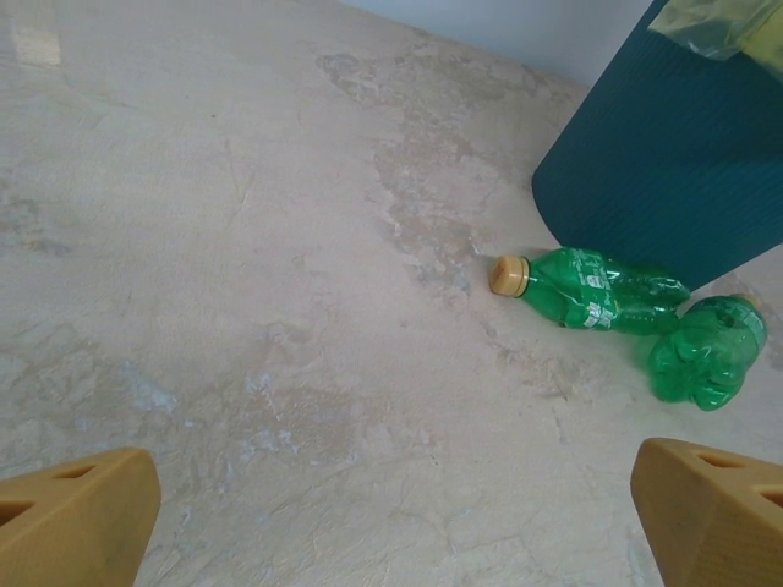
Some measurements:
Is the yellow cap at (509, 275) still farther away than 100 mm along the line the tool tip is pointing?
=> yes
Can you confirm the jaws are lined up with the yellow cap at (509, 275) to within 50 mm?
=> no
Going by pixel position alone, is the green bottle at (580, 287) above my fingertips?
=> yes
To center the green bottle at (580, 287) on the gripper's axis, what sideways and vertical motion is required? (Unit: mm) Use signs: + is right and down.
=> (+144, +84)
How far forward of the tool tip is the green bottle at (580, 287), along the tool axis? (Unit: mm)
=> 256
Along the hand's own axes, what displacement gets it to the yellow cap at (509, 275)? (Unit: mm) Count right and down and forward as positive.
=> (+89, +74, +255)
